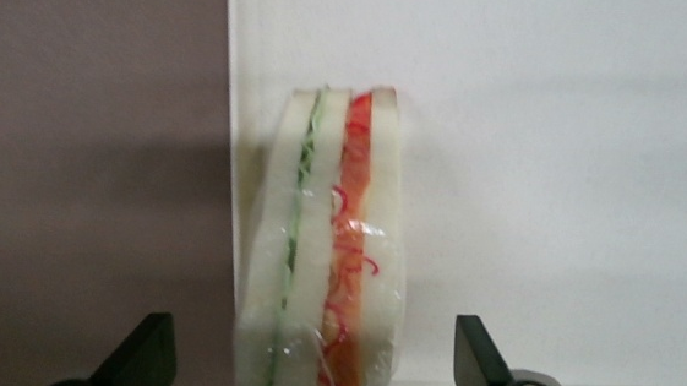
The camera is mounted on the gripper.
Operator: How should I move — left/right, up/down — so the gripper aims at the sandwich at (326,271)?
Robot: 0.3 cm right and 1.9 cm up
Operator: State whether the tray at (546,114) appears left or right of the gripper.
Robot: right
Operator: How far ahead, along the approach direction, is the tray at (546,114) from the gripper fingers?
Robot: about 6.5 cm
